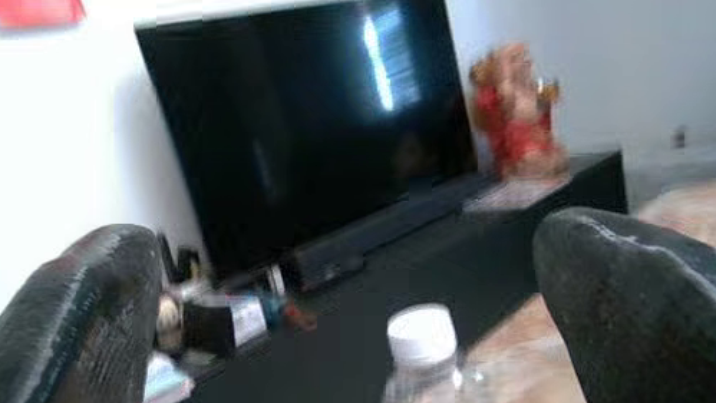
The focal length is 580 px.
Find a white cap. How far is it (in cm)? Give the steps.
Pixel: (419, 332)
Endpoints: (389, 344), (453, 328)
Size in pixels = sqrt((453 - 389)^2 + (344 - 328)^2) = 66 px
Physical size ≈ 3.0 cm
Distance = focal length * physical size / size in pixels = 580 * 3.0 / 66 = 26.4 cm
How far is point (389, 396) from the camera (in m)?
0.271
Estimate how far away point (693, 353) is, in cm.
6.3
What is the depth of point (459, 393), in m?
0.262
